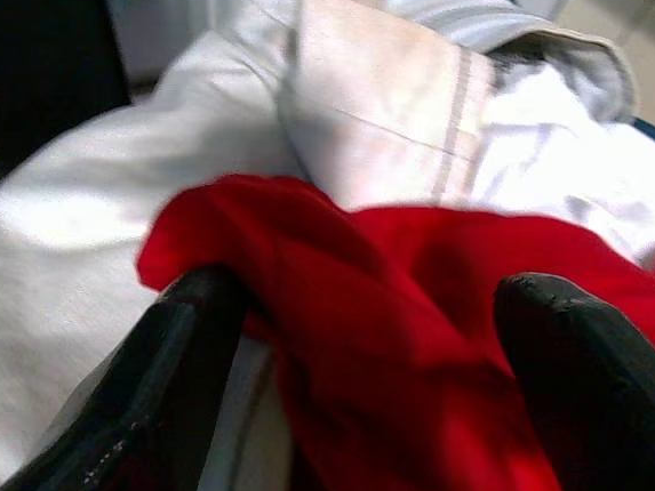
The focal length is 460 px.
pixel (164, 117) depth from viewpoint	16 cm
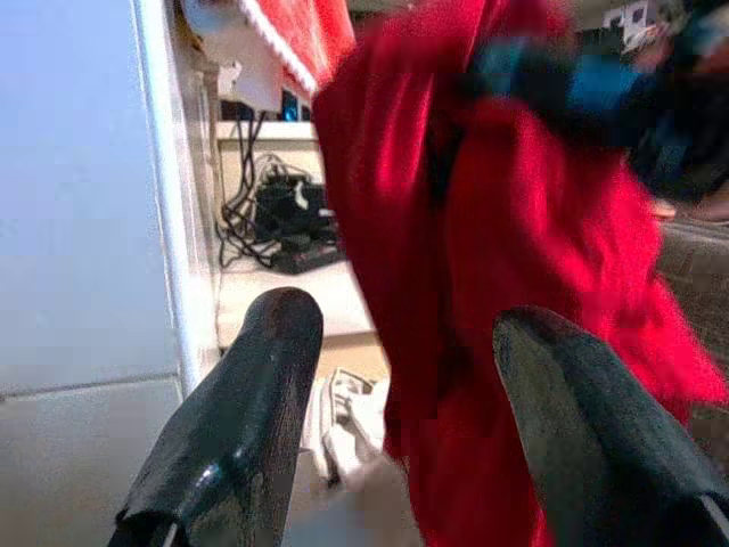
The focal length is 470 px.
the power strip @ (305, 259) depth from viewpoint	75 cm
